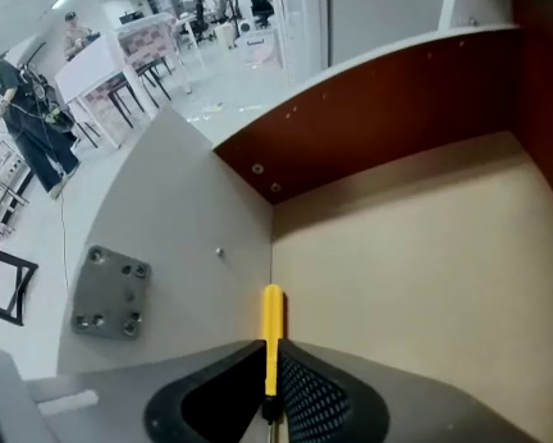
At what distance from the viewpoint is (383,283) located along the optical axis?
0.126m

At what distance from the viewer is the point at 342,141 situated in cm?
15.3

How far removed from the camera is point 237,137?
0.155 meters

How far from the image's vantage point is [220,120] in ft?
3.901

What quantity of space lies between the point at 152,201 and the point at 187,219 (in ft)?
0.085

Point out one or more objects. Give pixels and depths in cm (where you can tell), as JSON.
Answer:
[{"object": "slim yellow-handled screwdriver", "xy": [272, 336]}, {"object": "open white-sided wooden drawer", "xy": [428, 261], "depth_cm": 11.4}]

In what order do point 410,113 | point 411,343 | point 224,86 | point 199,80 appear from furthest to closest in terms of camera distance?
point 199,80, point 224,86, point 410,113, point 411,343

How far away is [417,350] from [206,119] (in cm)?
150.1

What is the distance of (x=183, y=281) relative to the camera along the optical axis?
106 millimetres

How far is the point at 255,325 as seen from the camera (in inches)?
5.61

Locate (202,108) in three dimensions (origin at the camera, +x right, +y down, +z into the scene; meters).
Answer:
(-0.559, -0.887, 1.356)

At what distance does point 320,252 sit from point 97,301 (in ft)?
0.519

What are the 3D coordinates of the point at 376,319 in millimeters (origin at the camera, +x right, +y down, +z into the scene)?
(72, 68, 117)

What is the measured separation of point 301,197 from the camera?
0.208 metres

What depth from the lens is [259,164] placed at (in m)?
0.180

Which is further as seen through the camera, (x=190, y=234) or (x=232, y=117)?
(x=232, y=117)

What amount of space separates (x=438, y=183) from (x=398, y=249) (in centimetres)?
6.6

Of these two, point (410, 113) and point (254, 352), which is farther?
point (410, 113)
